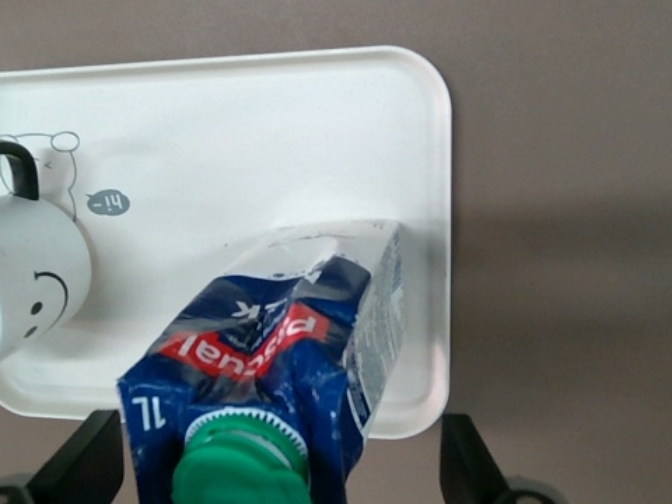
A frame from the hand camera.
Query: Toward the round green cap at x=240, y=476, does the tray at x=174, y=158 need to move up or down in the image?
Result: Down
Query: Toward the round green cap at x=240, y=476: does the tray at x=174, y=158 go closer to the camera or farther from the camera?
Result: Closer
Query: which way should the tray at x=174, y=158 move sideways to be horizontally centered in the image? one word please.
Result: Right
